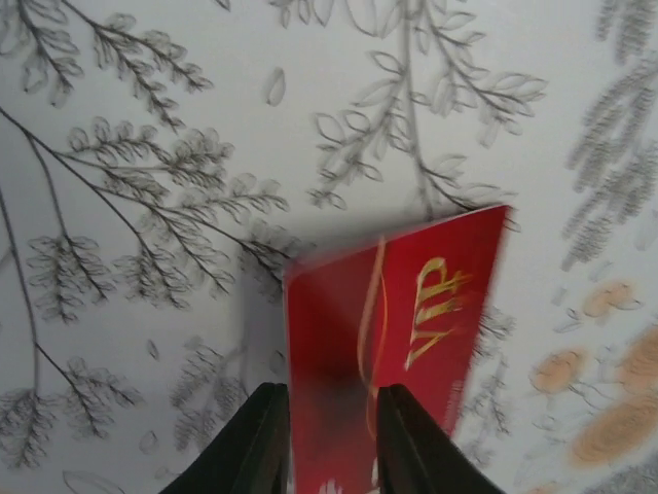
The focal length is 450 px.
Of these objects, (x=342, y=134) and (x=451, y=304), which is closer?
(x=342, y=134)

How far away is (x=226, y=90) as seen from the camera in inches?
2.74

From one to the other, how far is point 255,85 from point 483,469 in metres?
0.15

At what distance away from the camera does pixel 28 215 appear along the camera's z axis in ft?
0.23

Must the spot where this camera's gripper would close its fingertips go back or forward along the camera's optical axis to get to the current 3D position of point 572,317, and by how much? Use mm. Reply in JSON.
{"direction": "forward", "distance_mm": 27}

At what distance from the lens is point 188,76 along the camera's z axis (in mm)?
67

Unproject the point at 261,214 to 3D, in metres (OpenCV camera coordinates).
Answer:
(-0.012, -0.006, 0.082)

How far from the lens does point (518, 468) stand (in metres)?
0.16

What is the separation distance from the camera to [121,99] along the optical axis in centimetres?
6.6

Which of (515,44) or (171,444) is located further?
(171,444)

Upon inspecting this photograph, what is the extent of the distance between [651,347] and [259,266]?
131mm

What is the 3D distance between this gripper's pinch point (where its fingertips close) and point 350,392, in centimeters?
0.8

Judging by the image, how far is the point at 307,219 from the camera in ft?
0.28

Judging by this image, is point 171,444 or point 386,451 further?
point 171,444

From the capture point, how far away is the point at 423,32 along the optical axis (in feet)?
0.24

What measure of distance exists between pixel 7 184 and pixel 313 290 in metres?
0.05

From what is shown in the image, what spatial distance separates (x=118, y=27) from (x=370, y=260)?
5.7 centimetres

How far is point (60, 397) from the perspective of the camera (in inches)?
3.61

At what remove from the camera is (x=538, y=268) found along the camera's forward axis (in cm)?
10.9

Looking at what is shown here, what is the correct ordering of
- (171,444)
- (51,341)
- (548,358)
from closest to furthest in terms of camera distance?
(51,341), (171,444), (548,358)

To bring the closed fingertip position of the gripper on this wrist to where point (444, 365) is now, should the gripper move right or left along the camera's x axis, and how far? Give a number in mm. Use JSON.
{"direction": "right", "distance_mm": 28}

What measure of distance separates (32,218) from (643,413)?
7.83 inches

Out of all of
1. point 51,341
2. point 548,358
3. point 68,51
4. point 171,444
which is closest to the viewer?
point 68,51

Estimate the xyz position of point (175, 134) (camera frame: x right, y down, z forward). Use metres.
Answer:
(-0.025, -0.018, 0.071)

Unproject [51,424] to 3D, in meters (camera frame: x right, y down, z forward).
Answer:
(-0.060, 0.038, 0.095)

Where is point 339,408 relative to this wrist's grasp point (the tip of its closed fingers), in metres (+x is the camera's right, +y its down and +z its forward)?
(0.001, 0.003, 0.007)
